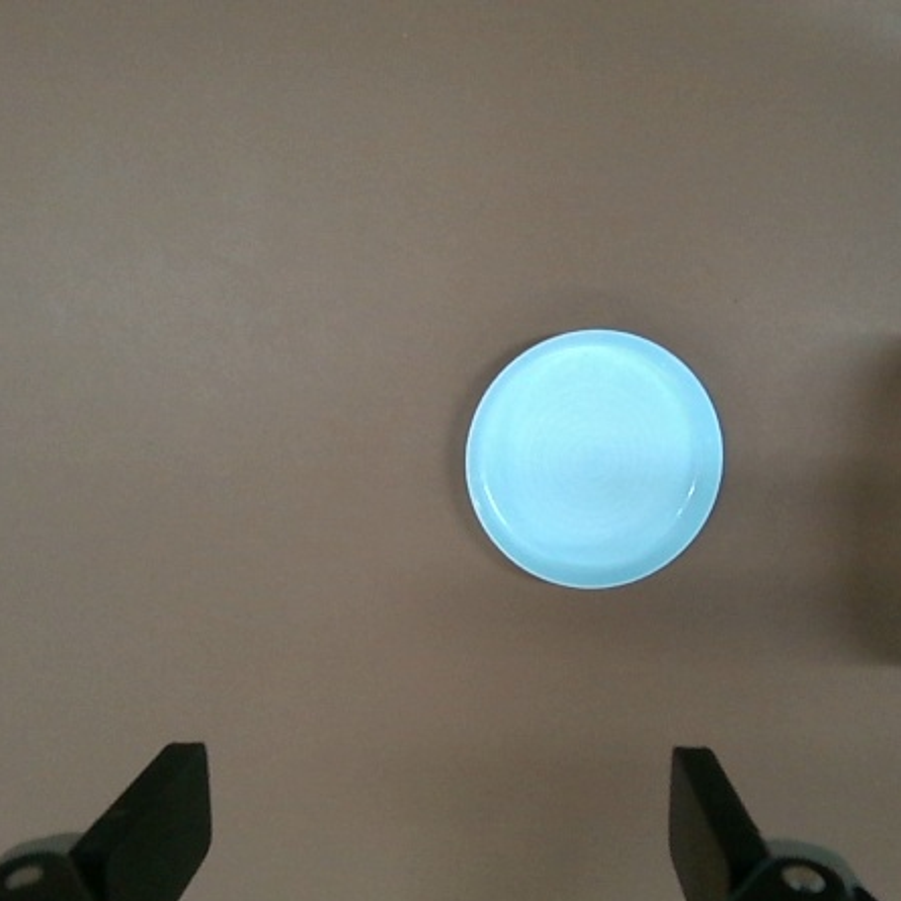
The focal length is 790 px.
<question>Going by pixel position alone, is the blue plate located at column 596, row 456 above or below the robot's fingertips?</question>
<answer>The blue plate located at column 596, row 456 appears above the robot's fingertips in the photo.</answer>
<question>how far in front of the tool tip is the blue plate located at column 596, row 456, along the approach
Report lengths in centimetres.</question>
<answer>Roughly 42.0cm ahead of the tips.</answer>
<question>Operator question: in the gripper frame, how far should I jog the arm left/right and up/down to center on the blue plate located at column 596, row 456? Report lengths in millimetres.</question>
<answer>You'd move 89mm right and 54mm up.</answer>
